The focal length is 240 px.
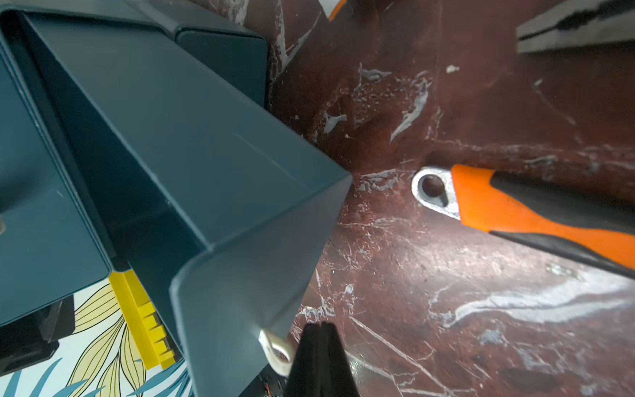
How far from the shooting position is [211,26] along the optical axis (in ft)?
0.572

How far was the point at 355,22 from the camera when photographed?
146 mm

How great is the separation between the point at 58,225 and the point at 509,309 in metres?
0.293

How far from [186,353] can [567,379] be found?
0.589 feet

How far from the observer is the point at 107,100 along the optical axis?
0.311 feet

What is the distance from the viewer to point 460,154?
126 millimetres

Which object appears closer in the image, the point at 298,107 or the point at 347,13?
the point at 347,13

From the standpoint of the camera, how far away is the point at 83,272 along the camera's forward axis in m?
0.199

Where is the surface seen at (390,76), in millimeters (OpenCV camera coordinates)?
(43, -66, 141)

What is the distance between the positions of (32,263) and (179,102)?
0.173 meters

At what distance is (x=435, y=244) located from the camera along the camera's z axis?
152 millimetres

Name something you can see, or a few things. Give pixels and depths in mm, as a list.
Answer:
- knob (277,348): 109 mm

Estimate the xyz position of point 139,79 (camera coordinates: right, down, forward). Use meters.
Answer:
(-0.083, -0.052, 0.112)

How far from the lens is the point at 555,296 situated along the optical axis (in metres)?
0.116

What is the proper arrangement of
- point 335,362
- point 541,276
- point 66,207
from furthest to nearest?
point 66,207 > point 541,276 > point 335,362

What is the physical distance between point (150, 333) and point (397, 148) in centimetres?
61.3

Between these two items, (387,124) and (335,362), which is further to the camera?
(387,124)

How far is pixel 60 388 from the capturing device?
1.807 ft
